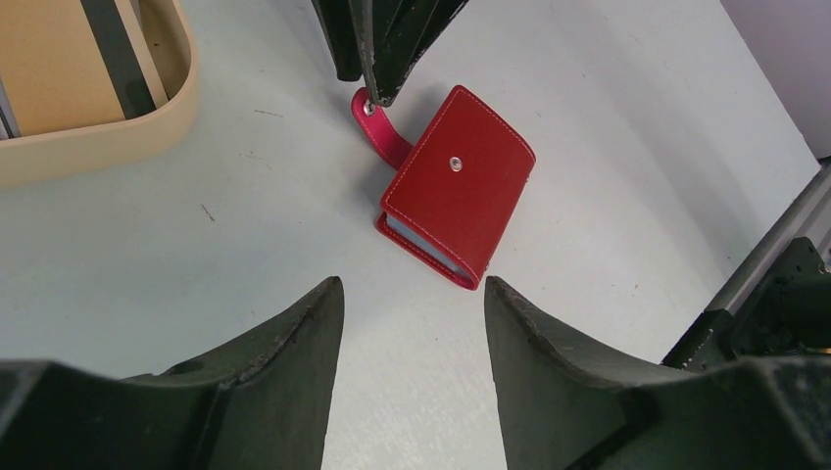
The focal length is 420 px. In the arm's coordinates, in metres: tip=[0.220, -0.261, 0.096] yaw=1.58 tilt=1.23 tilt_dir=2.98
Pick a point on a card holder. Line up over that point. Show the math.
Card holder: pixel (451, 196)
Where the gripper would land: (346, 316)
Offset right in the image ≈ 0.051 m
Offset up in the image ≈ 0.068 m
Image right, in the arm's axes = (cos(yaw), sin(yaw)) = (cos(1.58), sin(1.58)) = (-0.009, 1.000)
Image up, in the arm's axes = (-sin(yaw), cos(yaw)) = (-1.000, -0.009)
Move = offset right · image right + offset up · image up = 0.051 · (-0.009, 1.000) + 0.068 · (-1.000, -0.009) = (-0.068, 0.050) m
New position = tip + move = (0.220, -0.261) + (-0.068, 0.050) = (0.152, -0.211) m
Length of the move = √((-0.068)² + 0.050²) = 0.084 m
Already lined up (within 0.02 m)? 0.084 ≥ 0.02, so no
